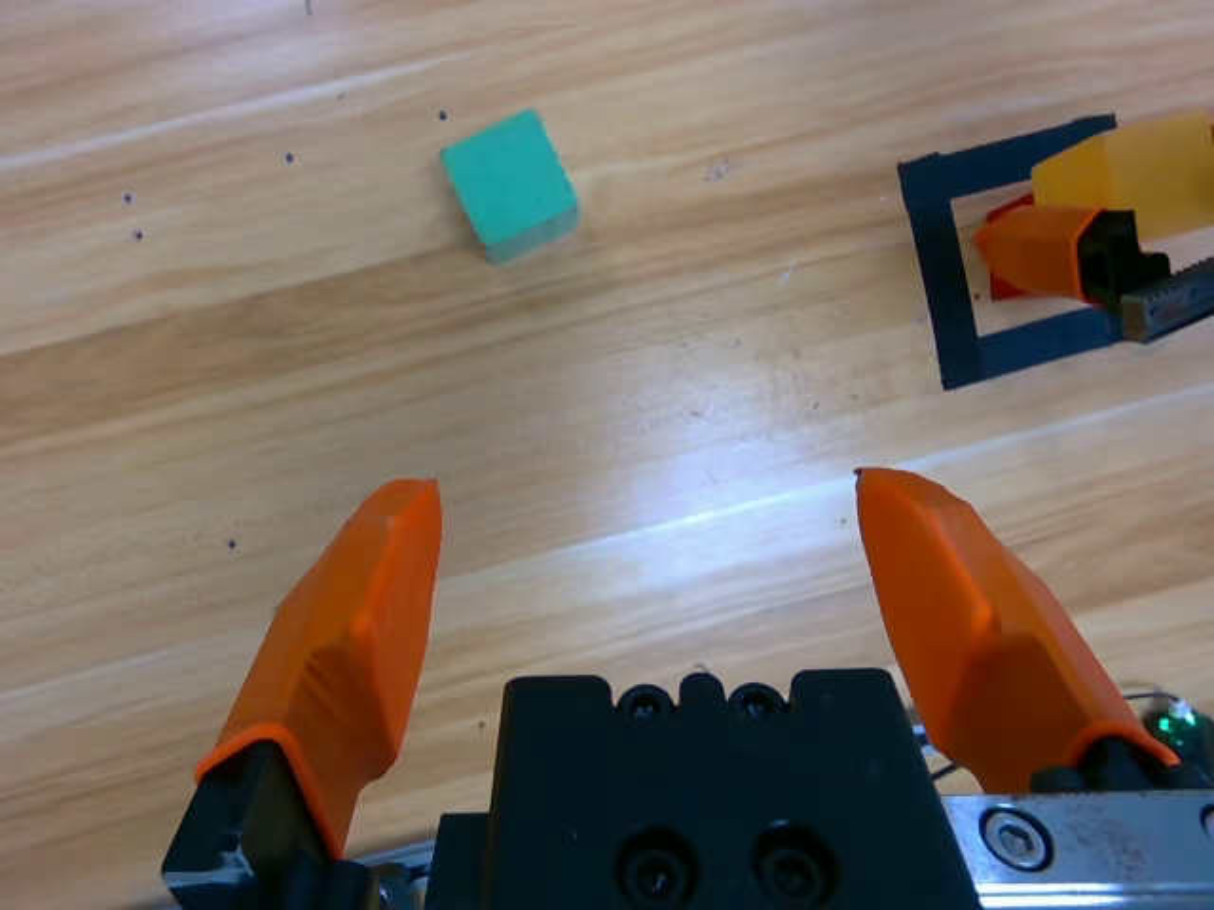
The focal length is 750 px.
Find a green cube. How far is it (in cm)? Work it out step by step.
Location: (509, 181)
Edges: (484, 130), (541, 243)
Span in the image = √((541 − 484)² + (243 − 130)²) = 127 px
Real span ≈ 4.7 cm
Depth = focal length × real span / span in the image = 750 × 4.7 / 127 = 27.8 cm
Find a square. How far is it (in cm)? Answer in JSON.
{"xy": [949, 285], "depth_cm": 33.3}
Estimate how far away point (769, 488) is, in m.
0.336
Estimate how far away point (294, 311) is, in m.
0.318
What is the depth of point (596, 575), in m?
0.334
